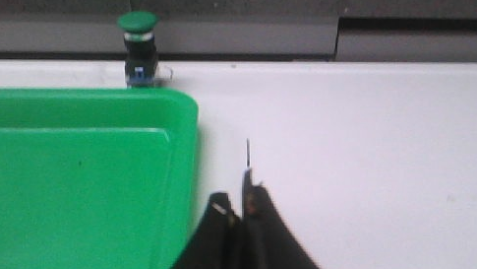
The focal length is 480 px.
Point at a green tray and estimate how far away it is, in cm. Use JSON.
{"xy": [55, 192], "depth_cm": 36.1}
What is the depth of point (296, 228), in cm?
33.5
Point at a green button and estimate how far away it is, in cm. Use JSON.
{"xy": [137, 22], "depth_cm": 45.7}
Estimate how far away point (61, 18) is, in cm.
52.7
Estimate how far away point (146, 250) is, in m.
0.315
